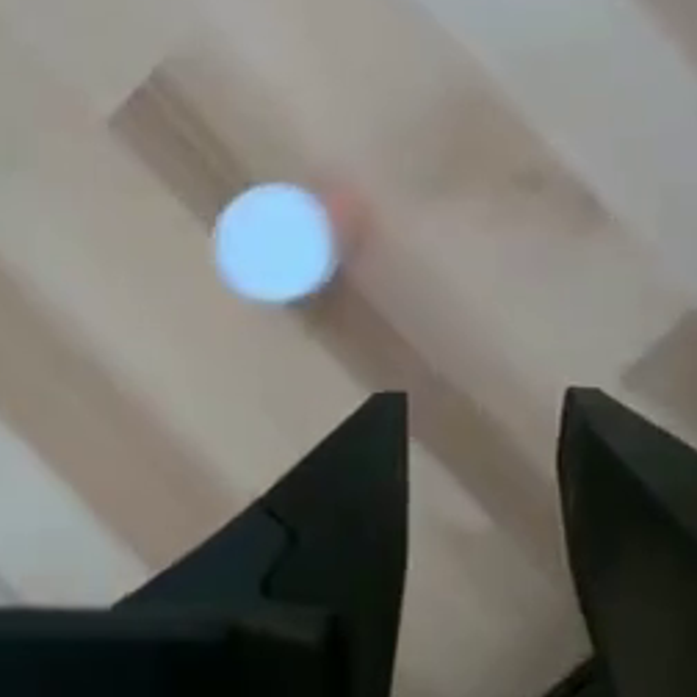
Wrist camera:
To grasp the white cap seen at x=272, y=230, what opening width is needed (millimeters)? Digits only. 29
